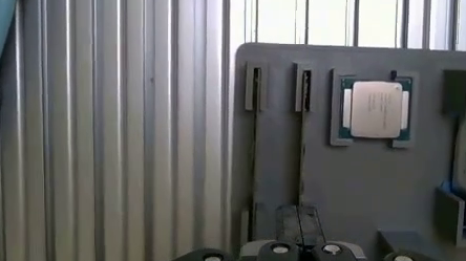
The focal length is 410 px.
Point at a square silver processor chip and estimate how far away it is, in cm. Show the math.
Position in the image: (378, 115)
Opposite edges: (374, 81), (374, 137)
Apparent span = 137 - 81 = 56 px
True span ≈ 4.2 cm
Depth = focal length · true span / apparent span = 410 · 4.2 / 56 = 30.8 cm
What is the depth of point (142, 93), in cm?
32.6
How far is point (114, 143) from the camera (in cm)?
32.8
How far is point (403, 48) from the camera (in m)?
0.32
